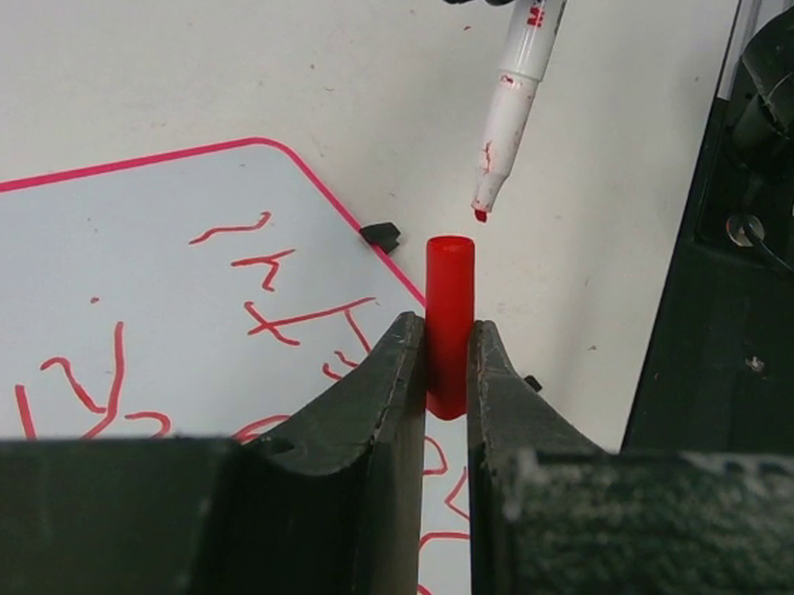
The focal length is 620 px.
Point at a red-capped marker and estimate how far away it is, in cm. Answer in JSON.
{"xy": [450, 248], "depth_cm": 12.8}
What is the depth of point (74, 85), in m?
0.511
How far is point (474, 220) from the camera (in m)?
0.478
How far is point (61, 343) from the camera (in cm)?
28.9
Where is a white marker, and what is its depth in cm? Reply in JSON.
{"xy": [538, 10], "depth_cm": 11.7}
